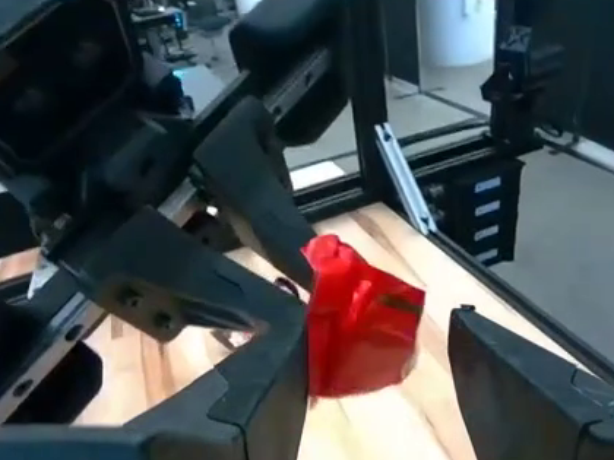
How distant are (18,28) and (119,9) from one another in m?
0.027

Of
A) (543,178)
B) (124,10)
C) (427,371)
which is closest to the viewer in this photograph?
(124,10)

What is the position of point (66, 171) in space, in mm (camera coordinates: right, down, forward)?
(-71, -17, 146)

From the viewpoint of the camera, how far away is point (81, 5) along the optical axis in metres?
0.116

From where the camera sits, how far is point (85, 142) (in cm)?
14.7

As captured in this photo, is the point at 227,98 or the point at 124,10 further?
the point at 227,98

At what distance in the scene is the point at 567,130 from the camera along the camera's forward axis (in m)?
2.547

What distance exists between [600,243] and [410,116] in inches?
71.04

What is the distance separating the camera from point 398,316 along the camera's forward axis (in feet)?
0.347

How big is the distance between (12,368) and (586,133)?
9.201 ft

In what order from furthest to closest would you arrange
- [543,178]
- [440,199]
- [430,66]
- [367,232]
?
[430,66] > [543,178] > [440,199] > [367,232]

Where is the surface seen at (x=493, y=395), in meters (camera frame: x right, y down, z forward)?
(0.032, 0.028, 0.079)

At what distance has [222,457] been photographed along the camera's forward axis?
51mm

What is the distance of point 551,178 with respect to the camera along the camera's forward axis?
223.0 cm

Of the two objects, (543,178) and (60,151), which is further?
(543,178)

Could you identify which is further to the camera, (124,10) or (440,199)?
(440,199)

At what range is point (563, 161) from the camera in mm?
2360

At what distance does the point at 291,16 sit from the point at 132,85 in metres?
0.057

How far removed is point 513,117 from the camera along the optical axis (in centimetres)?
67.0

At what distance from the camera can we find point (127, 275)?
0.131 m

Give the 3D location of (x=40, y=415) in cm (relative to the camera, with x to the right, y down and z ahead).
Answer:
(-8.5, 5.9, 15.3)

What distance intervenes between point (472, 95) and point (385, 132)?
318.0 cm

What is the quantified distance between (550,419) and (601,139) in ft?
8.924
